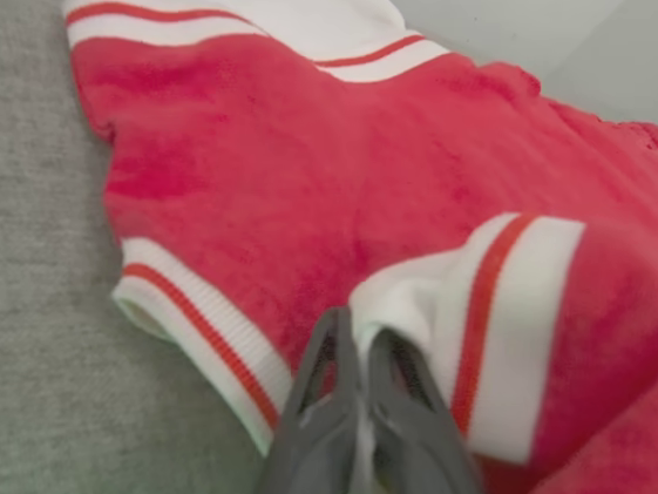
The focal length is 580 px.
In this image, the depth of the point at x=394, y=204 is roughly 168 mm.
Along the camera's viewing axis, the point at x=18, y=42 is 159 mm out.
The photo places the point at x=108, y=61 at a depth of 149 mm.
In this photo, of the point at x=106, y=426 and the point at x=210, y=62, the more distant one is the point at x=210, y=62.
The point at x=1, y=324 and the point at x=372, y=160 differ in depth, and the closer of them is the point at x=1, y=324.
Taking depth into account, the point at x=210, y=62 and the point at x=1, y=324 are 84 mm apart.
